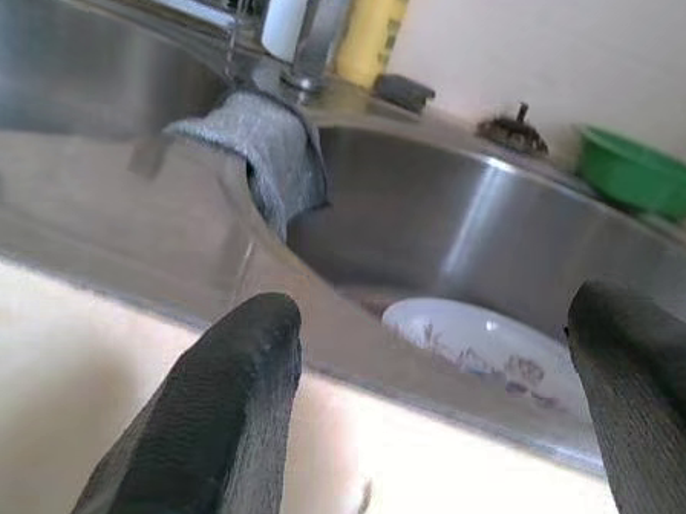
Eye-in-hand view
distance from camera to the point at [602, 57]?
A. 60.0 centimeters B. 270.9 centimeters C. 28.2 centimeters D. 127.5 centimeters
A.
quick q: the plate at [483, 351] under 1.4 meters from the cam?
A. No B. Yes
B.
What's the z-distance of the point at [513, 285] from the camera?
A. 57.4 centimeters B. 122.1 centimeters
A.
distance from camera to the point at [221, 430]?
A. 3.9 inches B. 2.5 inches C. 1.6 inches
B.
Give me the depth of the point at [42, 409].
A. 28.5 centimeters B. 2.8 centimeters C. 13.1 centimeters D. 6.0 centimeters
C.
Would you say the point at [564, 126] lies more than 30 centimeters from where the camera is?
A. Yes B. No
A.
